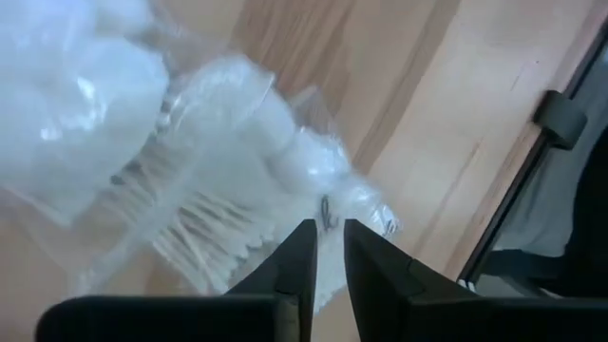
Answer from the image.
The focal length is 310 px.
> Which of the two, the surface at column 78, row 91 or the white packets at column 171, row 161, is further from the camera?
The white packets at column 171, row 161
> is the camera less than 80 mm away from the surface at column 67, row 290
No
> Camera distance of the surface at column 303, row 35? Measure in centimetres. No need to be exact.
15 cm
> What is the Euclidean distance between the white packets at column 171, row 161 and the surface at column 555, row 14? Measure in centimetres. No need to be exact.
26 cm
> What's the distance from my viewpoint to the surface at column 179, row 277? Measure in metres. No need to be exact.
0.15 m
